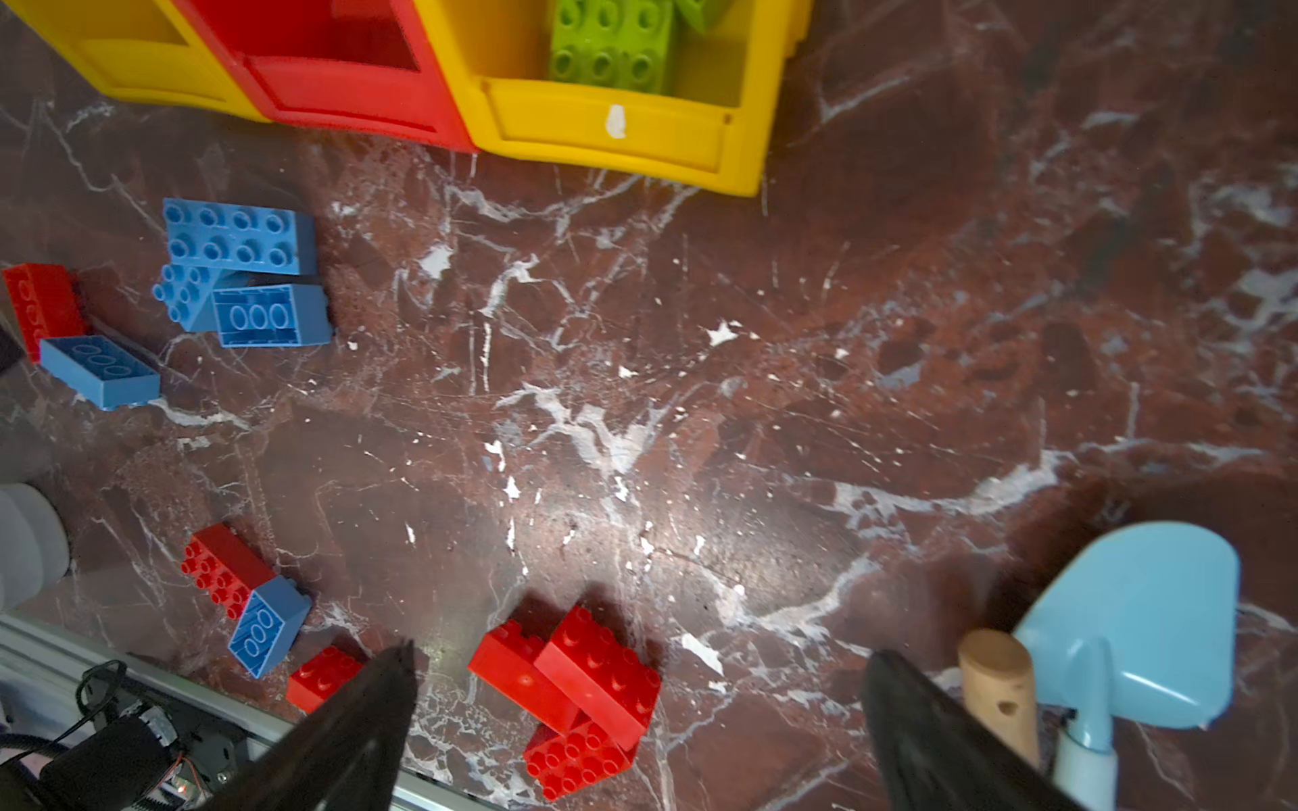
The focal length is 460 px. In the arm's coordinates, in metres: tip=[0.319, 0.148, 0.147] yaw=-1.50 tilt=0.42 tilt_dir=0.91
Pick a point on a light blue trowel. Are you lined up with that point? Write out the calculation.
Light blue trowel: pixel (1124, 634)
Where the gripper would land: (717, 464)
Gap right in the image: about 0.160 m
Gap up in the image: about -0.046 m
Image right, in the arm's axes = (cos(yaw), sin(yaw)) = (cos(-1.50), sin(-1.50)) = (0.071, -0.997)
Image up, in the arm's axes = (-sin(yaw), cos(yaw)) = (0.997, 0.071)
Move = gap right * image right + gap up * image up = 0.160 * (0.071, -0.997) + (-0.046) * (0.997, 0.071) = (-0.035, -0.163) m
Target = tip + move = (0.319, 0.148) + (-0.035, -0.163) = (0.284, -0.015) m
Length of the move = sqrt((-0.035)^2 + (-0.163)^2) = 0.167 m
Lined up (within 0.02 m)? 0.167 >= 0.02, so no
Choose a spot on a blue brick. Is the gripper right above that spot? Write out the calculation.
Blue brick: pixel (227, 238)
Where the gripper would land: (717, 464)
Gap right in the image: about -0.263 m
Gap up in the image: about 0.106 m
Image right, in the arm's axes = (cos(yaw), sin(yaw)) = (cos(-1.50), sin(-1.50)) = (0.071, -0.997)
Image up, in the arm's axes = (-sin(yaw), cos(yaw)) = (0.997, 0.071)
Move = gap right * image right + gap up * image up = -0.263 * (0.071, -0.997) + 0.106 * (0.997, 0.071) = (0.087, 0.270) m
Target = tip + move = (0.319, 0.148) + (0.087, 0.270) = (0.406, 0.418) m
Length of the move = sqrt(0.087^2 + 0.270^2) = 0.284 m
Lined up (within 0.02 m)? 0.284 >= 0.02, so no
